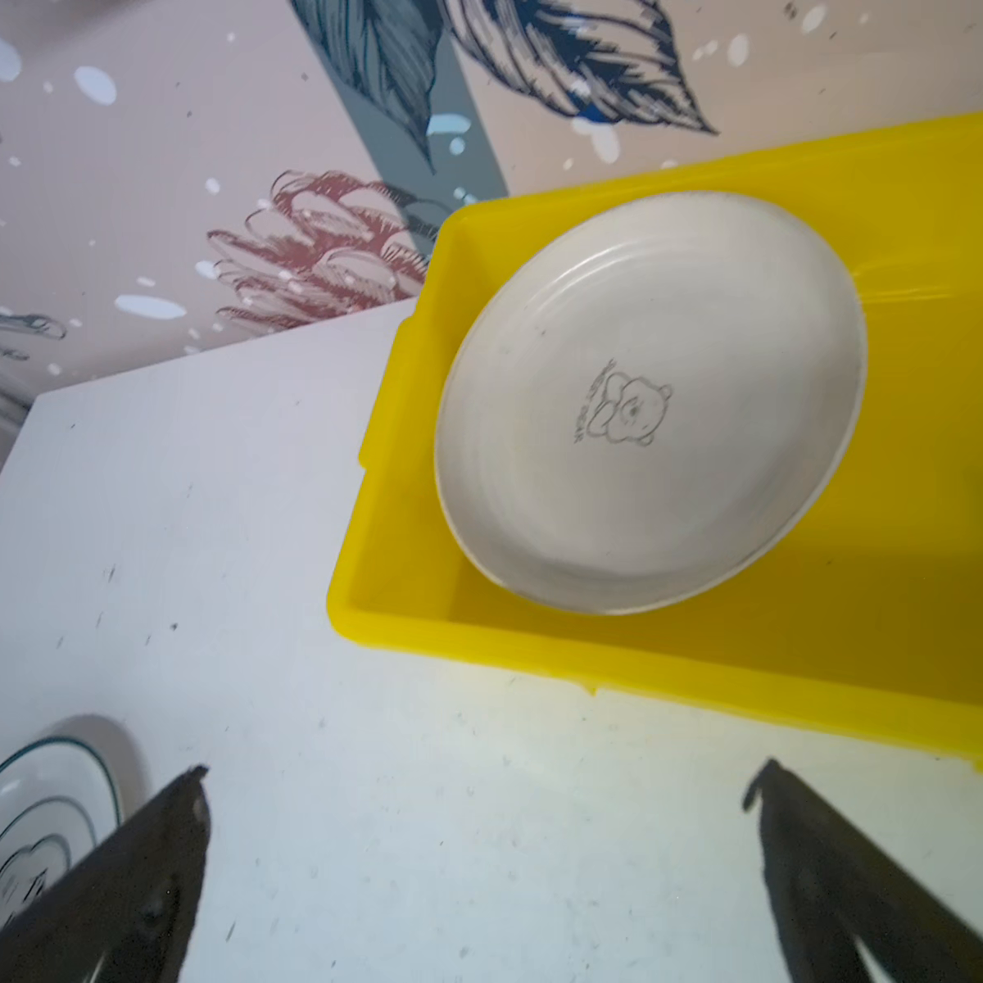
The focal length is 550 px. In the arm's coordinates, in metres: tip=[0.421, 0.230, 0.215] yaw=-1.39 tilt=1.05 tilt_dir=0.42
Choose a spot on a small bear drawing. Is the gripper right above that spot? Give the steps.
Small bear drawing: at (646, 400)
Where the gripper would land: (650, 815)
Offset right in the picture ≈ 0.034 m
Offset up in the picture ≈ 0.159 m
Picture right, in the arm's axes = (cos(yaw), sin(yaw)) = (cos(-1.39), sin(-1.39)) = (0.180, -0.984)
Picture up, in the arm's axes = (-sin(yaw), cos(yaw)) = (0.984, 0.180)
Move = offset right * picture right + offset up * picture up = 0.034 * (0.180, -0.984) + 0.159 * (0.984, 0.180) = (0.163, -0.005) m
Goal = tip + move = (0.421, 0.230) + (0.163, -0.005) = (0.584, 0.225) m
Length of the move = sqrt(0.163^2 + (-0.005)^2) = 0.163 m
Lined up (within 0.02 m)? 0.163 >= 0.02, so no
